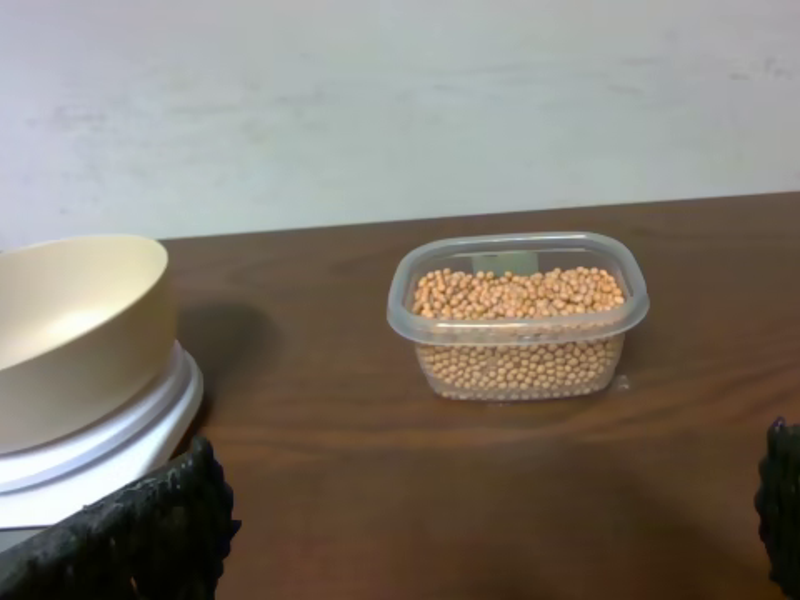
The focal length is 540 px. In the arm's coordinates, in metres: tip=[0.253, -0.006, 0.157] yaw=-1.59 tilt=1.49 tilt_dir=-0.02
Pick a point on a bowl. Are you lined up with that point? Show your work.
Bowl: pixel (62, 302)
Going straight down, the gripper lands: below the image
Offset right in the image: about -0.302 m
Offset up in the image: about 0.258 m
Image right, in the arm's axes = (cos(yaw), sin(yaw)) = (cos(-1.59), sin(-1.59)) = (-0.019, -1.000)
Image up, in the arm's axes = (-sin(yaw), cos(yaw)) = (1.000, -0.019)
Move = offset right * image right + offset up * image up = -0.302 * (-0.019, -1.000) + 0.258 * (1.000, -0.019) = (0.264, 0.297) m
Target = tip + move = (0.253, -0.006) + (0.264, 0.297) = (0.517, 0.291) m
Length of the move = sqrt(0.264^2 + 0.297^2) = 0.397 m
Lined up (within 0.02 m)? 0.397 >= 0.02, so no
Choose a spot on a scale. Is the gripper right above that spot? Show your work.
Scale: pixel (25, 489)
Going straight down, the gripper lands: below the image
Offset right in the image: about -0.257 m
Offset up in the image: about 0.134 m
Image right, in the arm's axes = (cos(yaw), sin(yaw)) = (cos(-1.59), sin(-1.59)) = (-0.019, -1.000)
Image up, in the arm's axes = (-sin(yaw), cos(yaw)) = (1.000, -0.019)
Move = offset right * image right + offset up * image up = -0.257 * (-0.019, -1.000) + 0.134 * (1.000, -0.019) = (0.139, 0.254) m
Target = tip + move = (0.253, -0.006) + (0.139, 0.254) = (0.392, 0.248) m
Length of the move = sqrt(0.139^2 + 0.254^2) = 0.290 m
Lined up (within 0.02 m)? 0.290 >= 0.02, so no
